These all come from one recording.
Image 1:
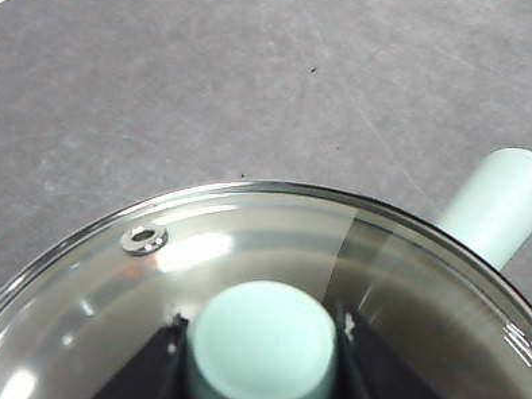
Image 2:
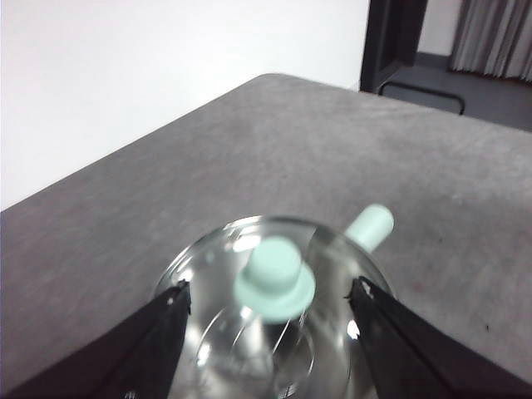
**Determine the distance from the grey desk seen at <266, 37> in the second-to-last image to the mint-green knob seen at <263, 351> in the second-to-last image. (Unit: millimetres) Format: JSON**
{"estimate_mm": 426}

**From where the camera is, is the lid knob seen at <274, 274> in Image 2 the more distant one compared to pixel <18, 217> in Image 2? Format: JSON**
{"estimate": false}

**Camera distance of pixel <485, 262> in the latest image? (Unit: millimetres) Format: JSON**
{"estimate_mm": 455}

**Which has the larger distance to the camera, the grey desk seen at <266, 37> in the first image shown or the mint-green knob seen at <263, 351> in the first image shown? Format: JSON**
{"estimate": "grey desk"}

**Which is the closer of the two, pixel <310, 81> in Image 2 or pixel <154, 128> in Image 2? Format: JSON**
{"estimate": "pixel <154, 128> in Image 2"}

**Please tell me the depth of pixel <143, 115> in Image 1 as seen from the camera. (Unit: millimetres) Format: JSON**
{"estimate_mm": 439}

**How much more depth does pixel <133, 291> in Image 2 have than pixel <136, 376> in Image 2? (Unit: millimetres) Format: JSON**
{"estimate_mm": 339}

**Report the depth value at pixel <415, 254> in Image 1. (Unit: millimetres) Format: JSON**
{"estimate_mm": 171}

